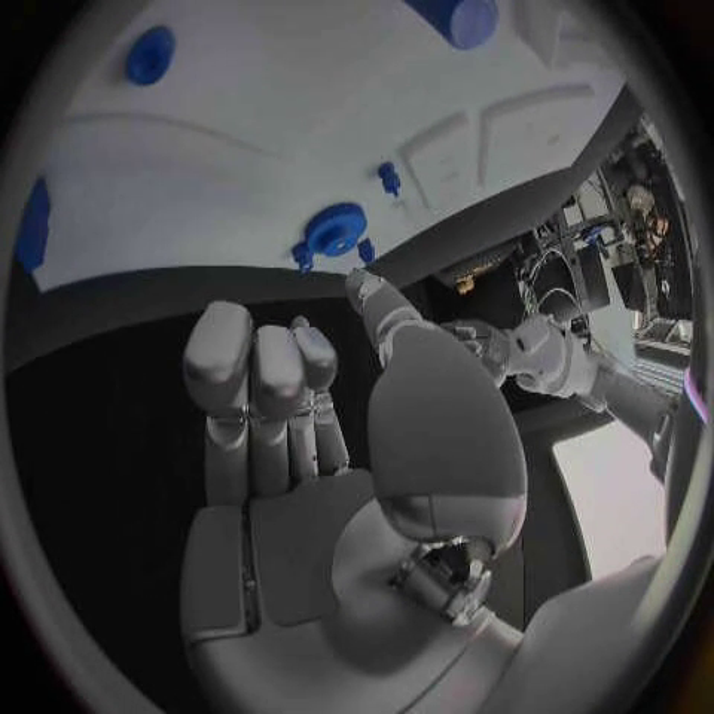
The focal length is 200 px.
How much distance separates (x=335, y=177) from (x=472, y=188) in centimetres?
16.1

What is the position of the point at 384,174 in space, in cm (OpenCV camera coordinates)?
(2.4, -10.7, 12.4)

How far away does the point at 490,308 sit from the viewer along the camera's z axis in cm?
226.3

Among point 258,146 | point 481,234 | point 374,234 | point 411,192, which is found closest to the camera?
point 258,146

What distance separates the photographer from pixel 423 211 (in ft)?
0.678

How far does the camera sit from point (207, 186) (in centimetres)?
7.9

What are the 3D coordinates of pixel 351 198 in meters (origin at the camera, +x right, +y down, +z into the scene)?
(0.000, -0.106, 0.149)

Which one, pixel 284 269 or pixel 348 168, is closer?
pixel 348 168

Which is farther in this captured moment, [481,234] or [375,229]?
[481,234]

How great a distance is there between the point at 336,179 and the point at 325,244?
0.052 meters

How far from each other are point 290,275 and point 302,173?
0.556 ft

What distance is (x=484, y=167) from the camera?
0.135 m

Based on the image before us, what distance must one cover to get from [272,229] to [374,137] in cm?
9.8

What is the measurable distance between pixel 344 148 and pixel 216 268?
0.482 feet

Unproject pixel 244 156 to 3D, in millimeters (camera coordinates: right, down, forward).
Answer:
(-56, -84, 76)

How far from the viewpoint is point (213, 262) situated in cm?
14.5

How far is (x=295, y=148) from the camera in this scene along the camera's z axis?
0.085m

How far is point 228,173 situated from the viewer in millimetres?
80

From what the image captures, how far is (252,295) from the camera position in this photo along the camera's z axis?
26.4 centimetres

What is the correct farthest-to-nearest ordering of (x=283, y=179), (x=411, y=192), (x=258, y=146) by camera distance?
(x=411, y=192) > (x=283, y=179) > (x=258, y=146)

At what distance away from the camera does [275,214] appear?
132 millimetres

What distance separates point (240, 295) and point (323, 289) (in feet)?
0.577

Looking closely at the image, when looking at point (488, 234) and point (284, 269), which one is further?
point (488, 234)
